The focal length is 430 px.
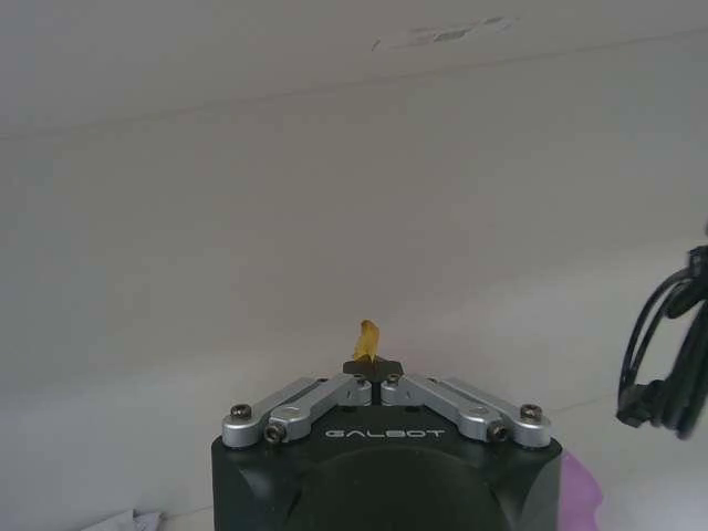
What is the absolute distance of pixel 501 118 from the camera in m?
0.369

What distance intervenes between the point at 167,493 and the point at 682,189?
55.5 centimetres

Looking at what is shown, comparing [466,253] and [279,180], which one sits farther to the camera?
[466,253]

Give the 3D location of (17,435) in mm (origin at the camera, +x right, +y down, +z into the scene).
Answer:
(-268, 134, 347)

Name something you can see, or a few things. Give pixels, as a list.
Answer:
- small yellow scrap (367,335)
- black cable (663,354)

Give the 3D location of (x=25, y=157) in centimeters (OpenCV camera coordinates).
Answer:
(-22.9, -7.9, 30.4)

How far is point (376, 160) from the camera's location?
355 millimetres

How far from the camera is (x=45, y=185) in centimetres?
31.0

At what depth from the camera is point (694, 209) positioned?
16.57 inches

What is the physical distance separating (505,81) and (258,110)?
0.207m

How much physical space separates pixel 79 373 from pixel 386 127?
31.8 centimetres

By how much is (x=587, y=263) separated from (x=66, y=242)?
0.449m

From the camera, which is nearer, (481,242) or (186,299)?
(186,299)

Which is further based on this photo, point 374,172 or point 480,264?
point 480,264

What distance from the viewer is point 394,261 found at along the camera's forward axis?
0.377 m

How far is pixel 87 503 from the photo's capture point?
0.368 meters

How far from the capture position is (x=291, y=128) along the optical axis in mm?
337

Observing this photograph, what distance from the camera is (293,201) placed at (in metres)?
0.350
